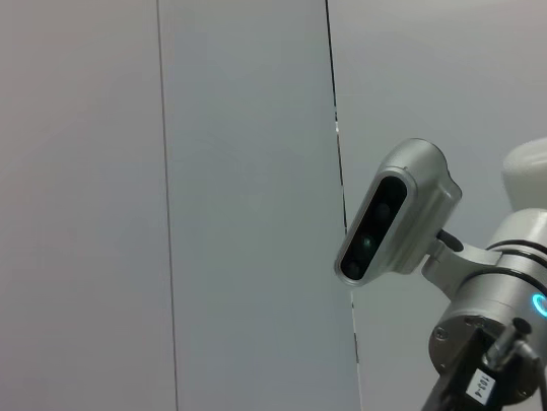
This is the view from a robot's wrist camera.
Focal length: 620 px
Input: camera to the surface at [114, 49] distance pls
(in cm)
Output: 58.0
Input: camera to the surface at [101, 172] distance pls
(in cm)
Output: 54.7
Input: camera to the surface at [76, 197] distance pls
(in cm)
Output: 52.0
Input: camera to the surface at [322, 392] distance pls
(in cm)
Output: 81.0
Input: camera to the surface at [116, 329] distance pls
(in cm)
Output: 53.7
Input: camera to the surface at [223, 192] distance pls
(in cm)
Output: 69.1
